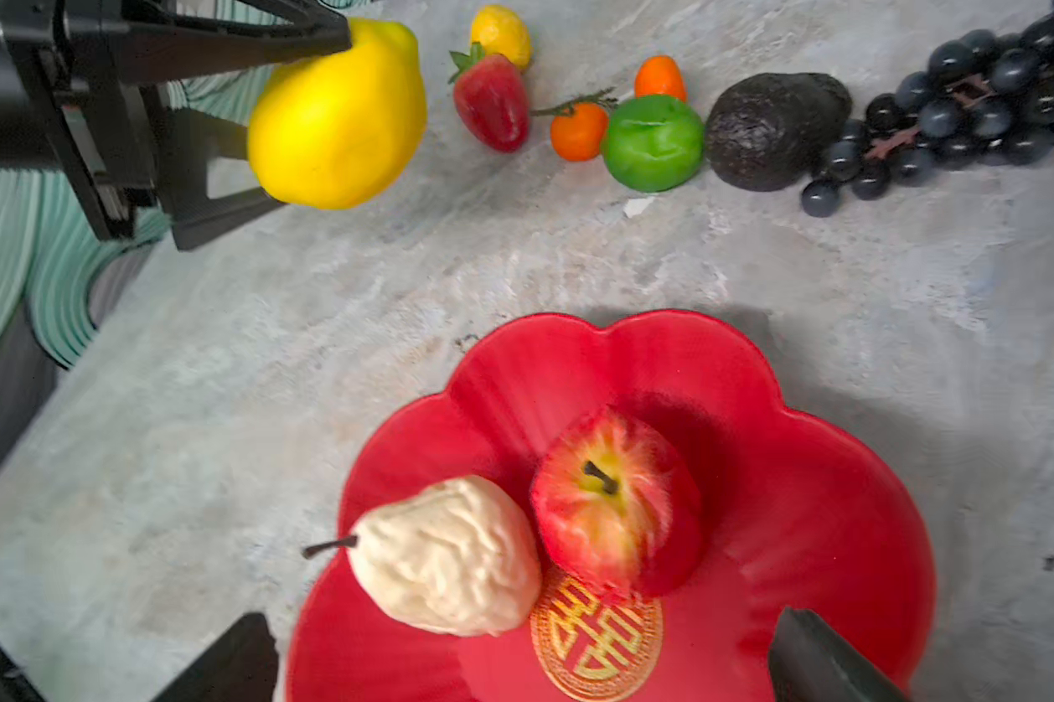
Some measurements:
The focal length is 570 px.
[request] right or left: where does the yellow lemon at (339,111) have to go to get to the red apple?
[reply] right
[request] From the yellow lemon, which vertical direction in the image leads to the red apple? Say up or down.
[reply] down
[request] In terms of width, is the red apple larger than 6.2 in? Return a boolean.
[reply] False
